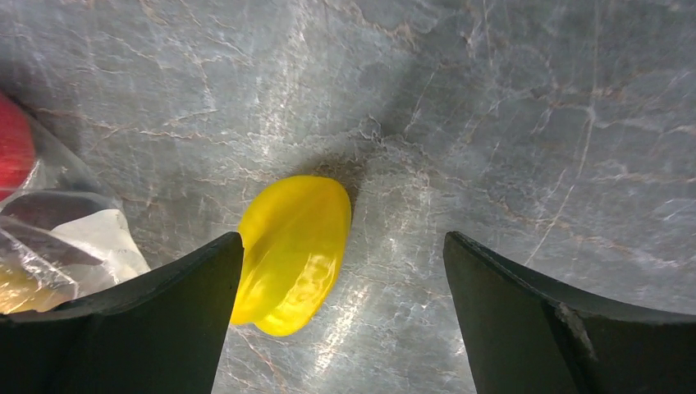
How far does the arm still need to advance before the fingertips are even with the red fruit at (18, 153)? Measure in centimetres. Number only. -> 6.1
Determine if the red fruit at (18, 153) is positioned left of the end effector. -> Yep.
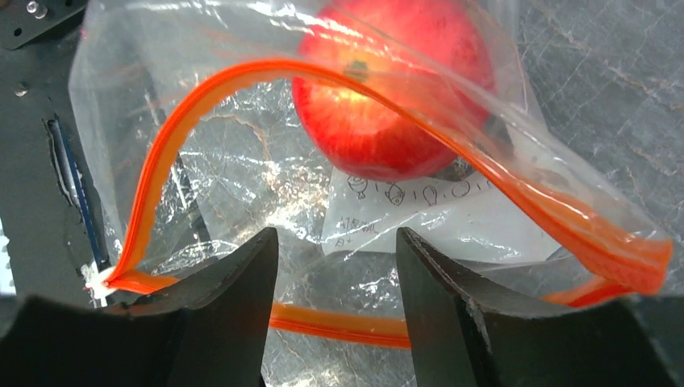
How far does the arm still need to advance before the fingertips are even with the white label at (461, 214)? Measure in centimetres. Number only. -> 1.7
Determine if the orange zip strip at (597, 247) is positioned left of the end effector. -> Nope.
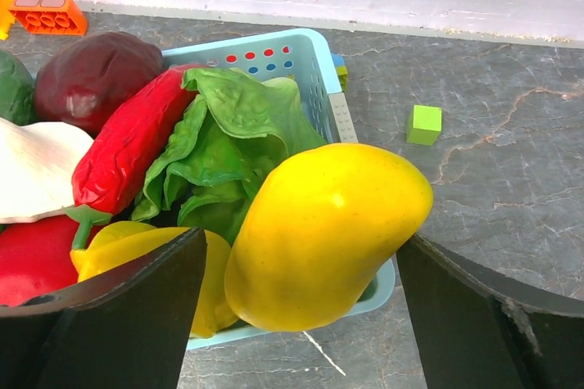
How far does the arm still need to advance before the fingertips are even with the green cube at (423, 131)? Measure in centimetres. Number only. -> 15.5
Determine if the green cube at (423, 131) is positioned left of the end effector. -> Nope.
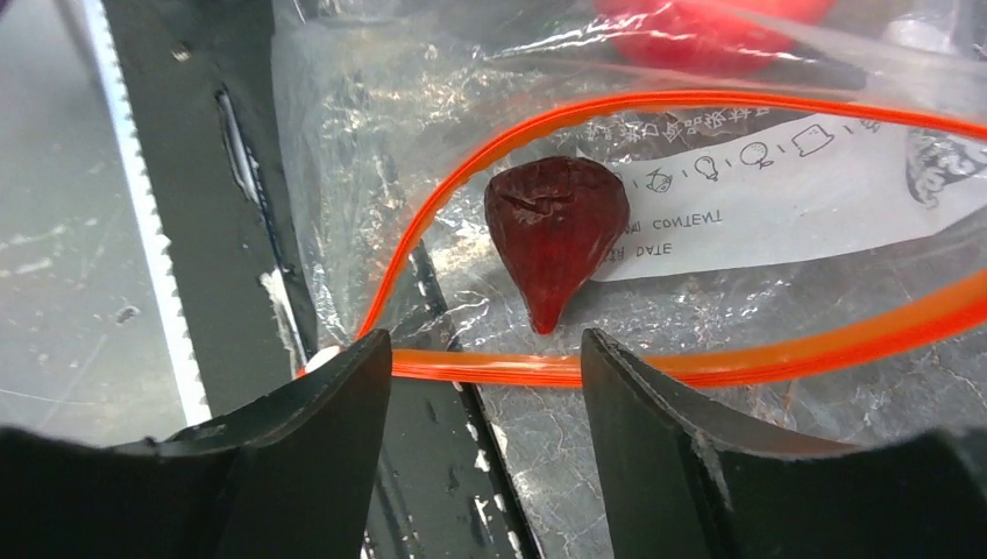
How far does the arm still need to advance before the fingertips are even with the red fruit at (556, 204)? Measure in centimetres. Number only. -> 4.4
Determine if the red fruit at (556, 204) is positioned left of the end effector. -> Nope.
